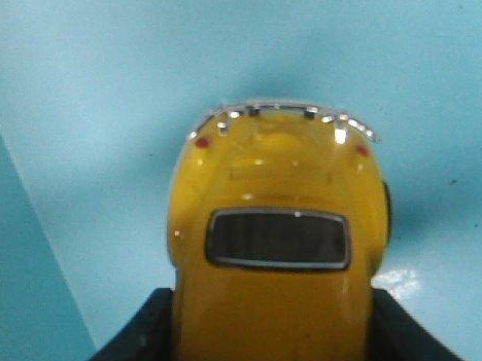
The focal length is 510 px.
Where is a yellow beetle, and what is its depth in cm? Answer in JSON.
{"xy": [278, 218], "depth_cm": 8.9}
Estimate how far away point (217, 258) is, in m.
0.087
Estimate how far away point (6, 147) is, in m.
0.203
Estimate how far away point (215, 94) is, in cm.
20.8
